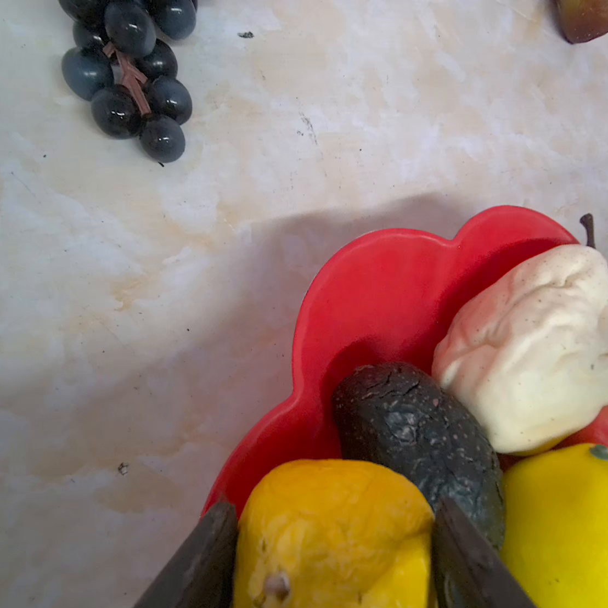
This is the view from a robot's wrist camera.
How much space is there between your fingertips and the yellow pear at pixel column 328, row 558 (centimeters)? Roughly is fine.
2 cm

